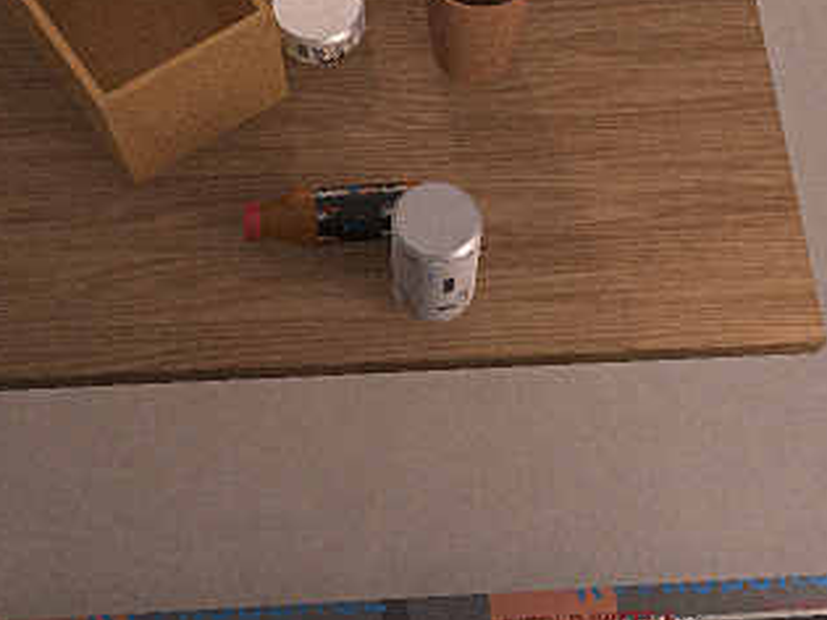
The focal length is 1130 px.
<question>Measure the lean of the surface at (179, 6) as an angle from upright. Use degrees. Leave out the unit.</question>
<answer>90</answer>
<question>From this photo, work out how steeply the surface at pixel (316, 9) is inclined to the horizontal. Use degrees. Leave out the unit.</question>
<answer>0</answer>
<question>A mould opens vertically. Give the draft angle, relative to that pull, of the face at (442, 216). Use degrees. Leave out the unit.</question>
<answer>90</answer>
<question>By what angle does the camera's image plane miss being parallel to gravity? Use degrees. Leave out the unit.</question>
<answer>68</answer>
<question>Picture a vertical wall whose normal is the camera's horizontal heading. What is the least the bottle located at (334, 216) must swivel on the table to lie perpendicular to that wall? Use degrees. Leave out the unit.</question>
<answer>84</answer>
